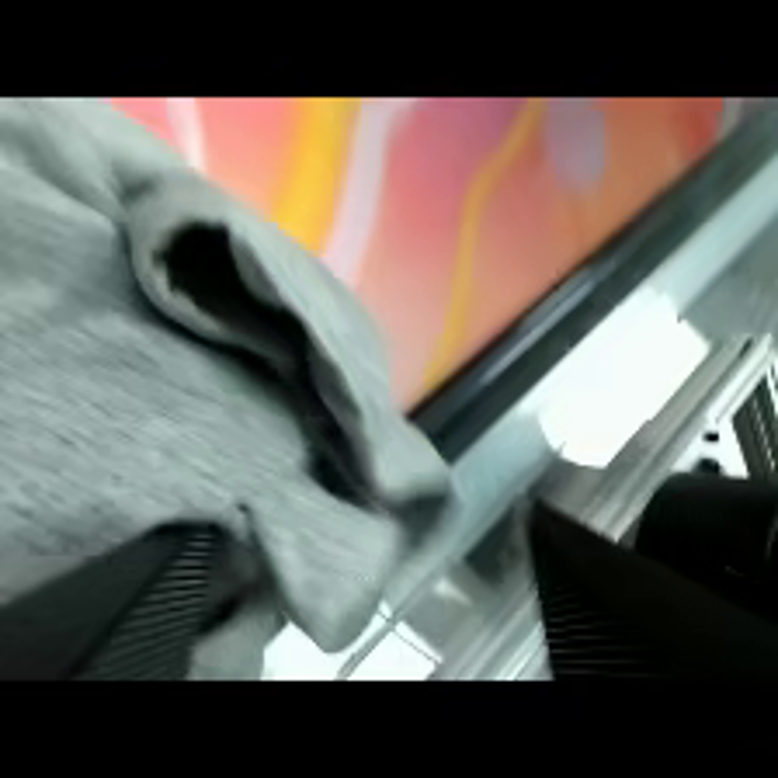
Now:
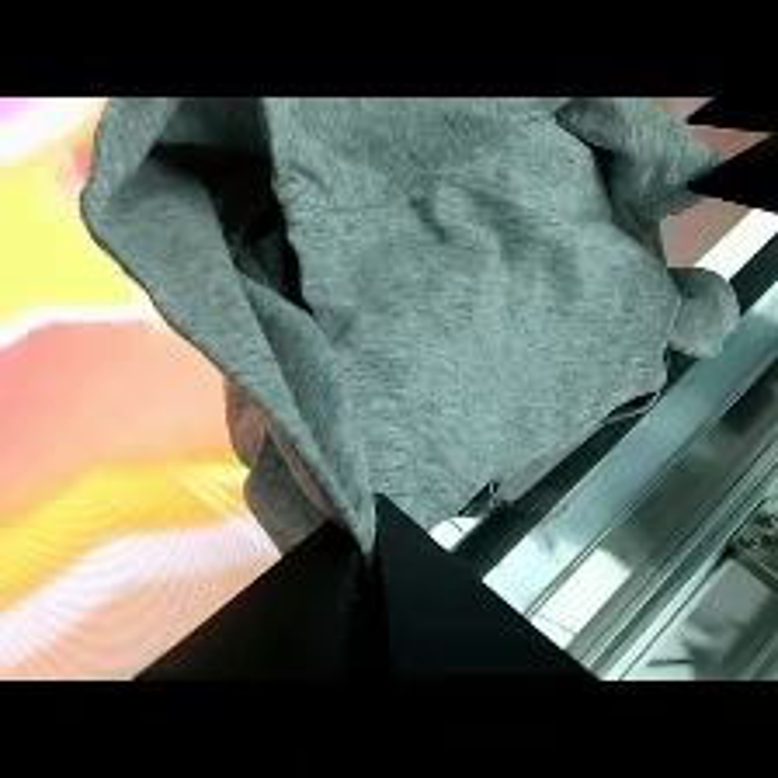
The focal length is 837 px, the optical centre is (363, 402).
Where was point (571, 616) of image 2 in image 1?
out of view
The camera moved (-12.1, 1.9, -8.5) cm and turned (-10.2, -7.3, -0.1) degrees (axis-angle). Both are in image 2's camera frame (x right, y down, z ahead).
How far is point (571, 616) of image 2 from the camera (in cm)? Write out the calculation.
In image 1: out of view, so can't triangulate
Depth ≈ 40.8 cm
